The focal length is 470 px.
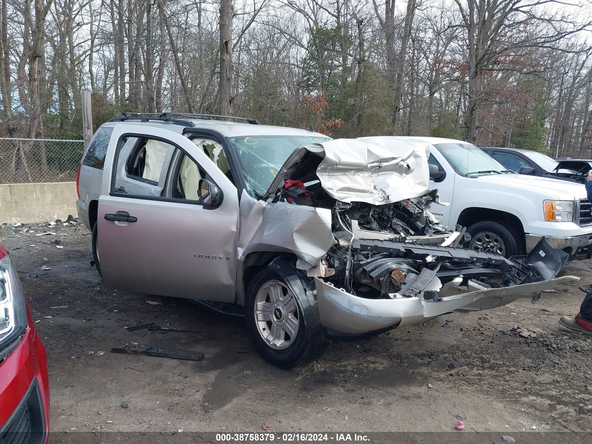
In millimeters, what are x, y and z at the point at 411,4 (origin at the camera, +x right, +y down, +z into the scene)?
(4898, -9224, 20141)

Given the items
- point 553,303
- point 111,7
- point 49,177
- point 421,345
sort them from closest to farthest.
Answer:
point 421,345 < point 553,303 < point 49,177 < point 111,7

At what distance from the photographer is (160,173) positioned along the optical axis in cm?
459

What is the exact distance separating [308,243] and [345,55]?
15.1m

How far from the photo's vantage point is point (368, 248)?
3605 millimetres

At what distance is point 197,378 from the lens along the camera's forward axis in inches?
142

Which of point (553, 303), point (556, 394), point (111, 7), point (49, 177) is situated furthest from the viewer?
point (111, 7)

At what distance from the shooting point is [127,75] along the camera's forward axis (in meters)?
20.1

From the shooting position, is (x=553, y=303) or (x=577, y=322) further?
(x=553, y=303)

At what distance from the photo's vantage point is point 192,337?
442 centimetres

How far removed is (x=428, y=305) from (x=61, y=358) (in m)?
3.00

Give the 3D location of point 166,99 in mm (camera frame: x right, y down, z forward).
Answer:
(-4748, -4511, 17406)

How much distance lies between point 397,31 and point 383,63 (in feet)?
8.54

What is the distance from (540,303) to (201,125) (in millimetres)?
4339

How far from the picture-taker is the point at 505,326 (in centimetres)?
475

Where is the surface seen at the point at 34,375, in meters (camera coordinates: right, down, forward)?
(-1.21, 0.71, 2.19)

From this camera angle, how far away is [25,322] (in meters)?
2.29

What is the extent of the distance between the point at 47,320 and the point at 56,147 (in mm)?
7847

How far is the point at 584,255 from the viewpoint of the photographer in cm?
598

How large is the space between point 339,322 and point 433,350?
1.32 m

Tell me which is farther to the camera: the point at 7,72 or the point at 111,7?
the point at 111,7

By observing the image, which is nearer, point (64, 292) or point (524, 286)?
point (524, 286)

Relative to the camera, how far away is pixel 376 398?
11.0 ft
